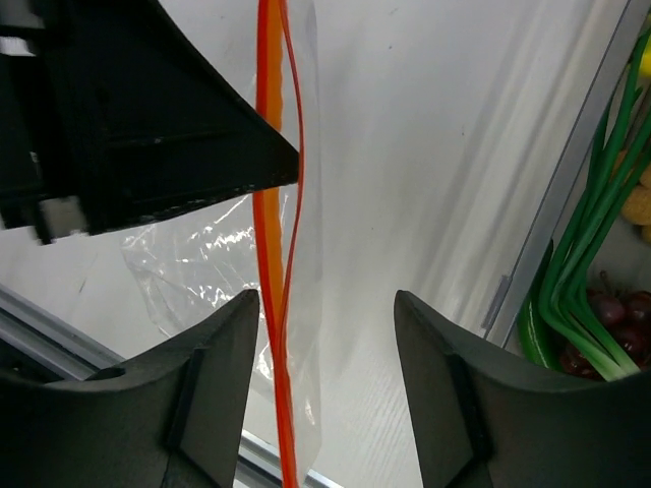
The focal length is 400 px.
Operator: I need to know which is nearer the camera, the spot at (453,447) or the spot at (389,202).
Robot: The spot at (453,447).
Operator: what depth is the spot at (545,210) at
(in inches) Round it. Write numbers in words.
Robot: Nine inches.
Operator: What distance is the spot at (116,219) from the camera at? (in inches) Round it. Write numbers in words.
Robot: Four inches.
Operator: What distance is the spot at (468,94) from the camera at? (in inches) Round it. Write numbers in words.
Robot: Thirteen inches.
